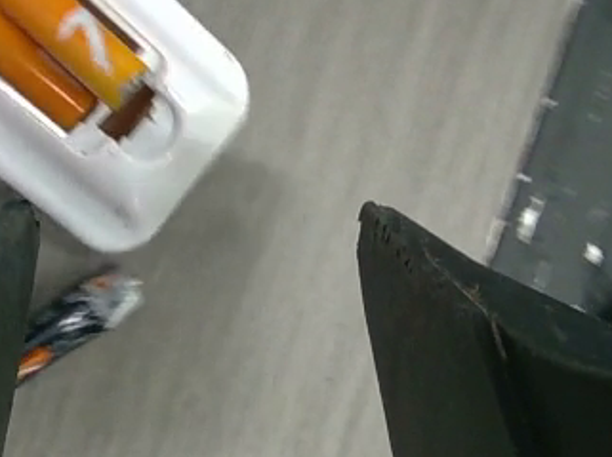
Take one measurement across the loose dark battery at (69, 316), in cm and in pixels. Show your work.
True size ≈ 1.2 cm
Opposite edges: (57, 296), (86, 343)
Size in pixels = √((86 - 57)² + (343 - 296)²) = 55 px
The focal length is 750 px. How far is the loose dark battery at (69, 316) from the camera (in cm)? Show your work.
Depth = focal length × true size / size in pixels = 750 × 1.2 / 55 = 16.4 cm
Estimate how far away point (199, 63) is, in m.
0.15
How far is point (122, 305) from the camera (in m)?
0.16
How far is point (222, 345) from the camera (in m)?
0.18
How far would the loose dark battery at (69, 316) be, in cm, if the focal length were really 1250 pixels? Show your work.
Depth = focal length × true size / size in pixels = 1250 × 1.2 / 55 = 27.3 cm
